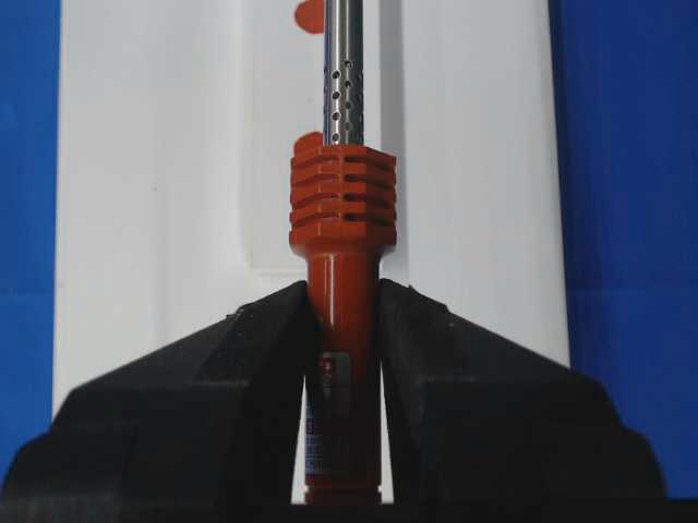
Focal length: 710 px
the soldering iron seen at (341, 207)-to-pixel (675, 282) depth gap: 172mm.
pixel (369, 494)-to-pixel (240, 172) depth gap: 175mm.
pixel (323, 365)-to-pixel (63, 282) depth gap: 160mm.
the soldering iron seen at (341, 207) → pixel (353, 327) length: 25mm.
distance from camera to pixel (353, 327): 144mm.
